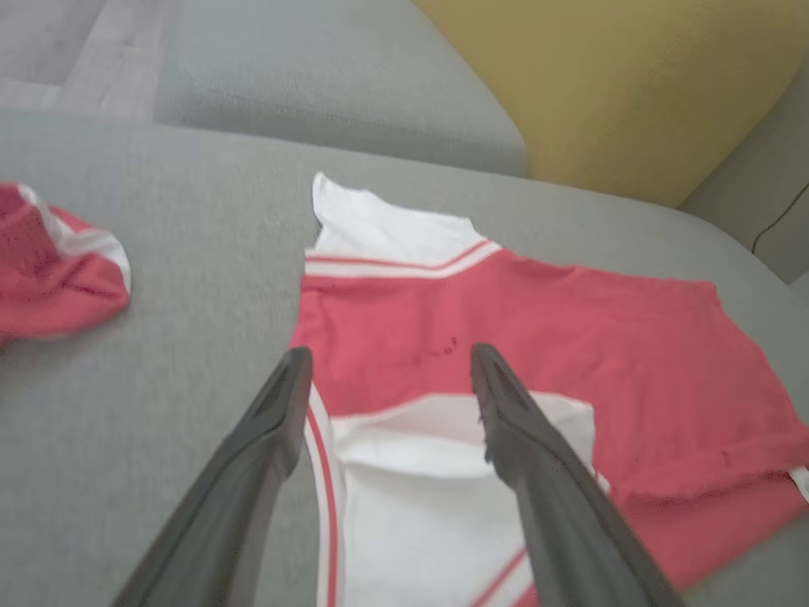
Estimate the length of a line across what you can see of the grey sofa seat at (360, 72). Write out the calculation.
True span ≈ 52.9 cm
Edges: (169, 44), (489, 92)
Span in pixels = √((489 - 169)² + (92 - 44)²) = 324 px
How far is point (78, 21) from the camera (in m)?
1.159
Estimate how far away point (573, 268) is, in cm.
35.4
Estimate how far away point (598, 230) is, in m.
0.452
